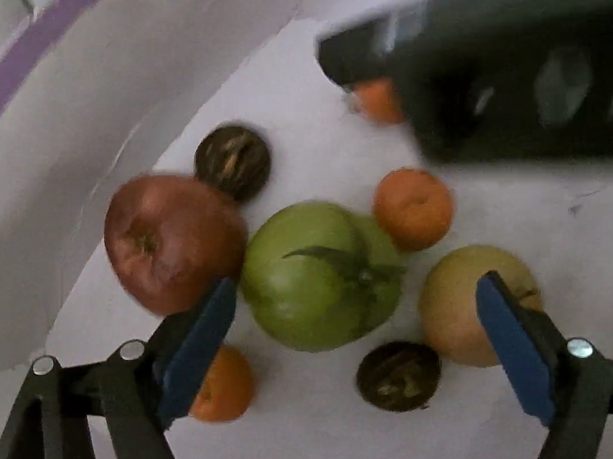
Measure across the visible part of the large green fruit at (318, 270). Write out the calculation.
Actual span ~ 5.9 cm
Edge pixels: (287, 207), (353, 340)
Apparent span = sqrt((353 - 287)**2 + (340 - 207)**2) = 148 px
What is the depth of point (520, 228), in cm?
21.0
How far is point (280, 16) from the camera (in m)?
0.205
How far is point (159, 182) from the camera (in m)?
0.126
